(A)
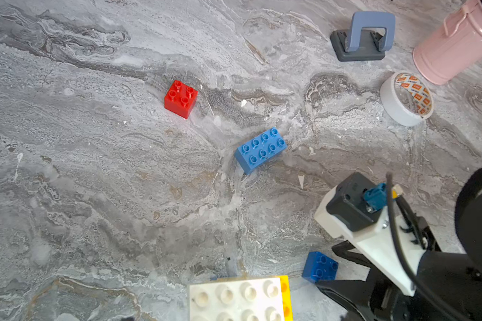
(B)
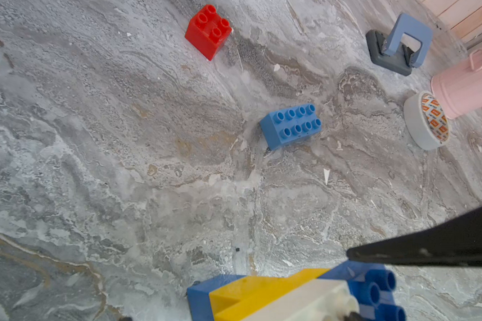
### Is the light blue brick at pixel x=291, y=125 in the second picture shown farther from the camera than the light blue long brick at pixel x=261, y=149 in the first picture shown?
No.

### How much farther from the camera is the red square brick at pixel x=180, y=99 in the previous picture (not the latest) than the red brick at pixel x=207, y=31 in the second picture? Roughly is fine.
0.07 meters.

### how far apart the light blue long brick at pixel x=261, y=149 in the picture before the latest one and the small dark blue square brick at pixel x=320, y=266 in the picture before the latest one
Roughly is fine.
0.15 meters.

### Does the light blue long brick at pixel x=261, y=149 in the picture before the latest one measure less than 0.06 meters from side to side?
Yes.

